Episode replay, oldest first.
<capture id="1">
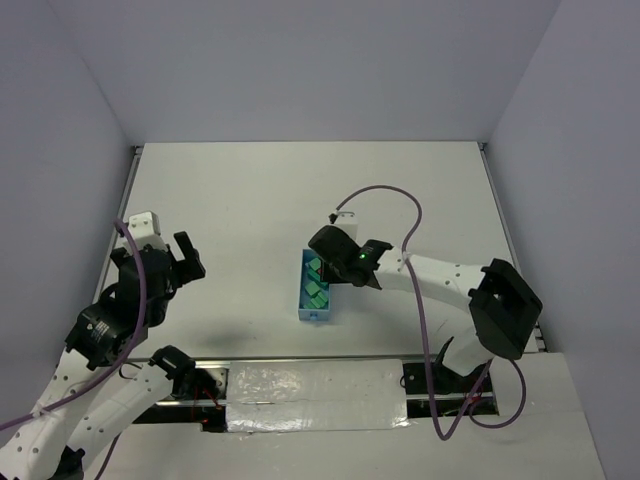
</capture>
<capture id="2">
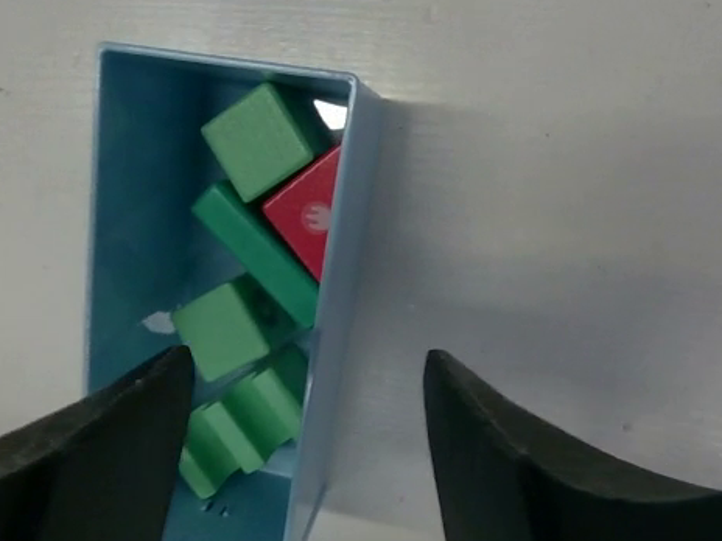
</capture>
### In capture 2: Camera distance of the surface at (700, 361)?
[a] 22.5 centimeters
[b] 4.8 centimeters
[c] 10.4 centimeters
a

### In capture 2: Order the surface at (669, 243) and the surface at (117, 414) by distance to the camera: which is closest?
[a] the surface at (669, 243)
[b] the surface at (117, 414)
b

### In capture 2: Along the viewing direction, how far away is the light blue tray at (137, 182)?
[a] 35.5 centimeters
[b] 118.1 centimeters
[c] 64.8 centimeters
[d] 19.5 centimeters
d

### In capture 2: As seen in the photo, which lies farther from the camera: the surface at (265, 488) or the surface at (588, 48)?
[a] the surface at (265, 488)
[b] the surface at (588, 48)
a

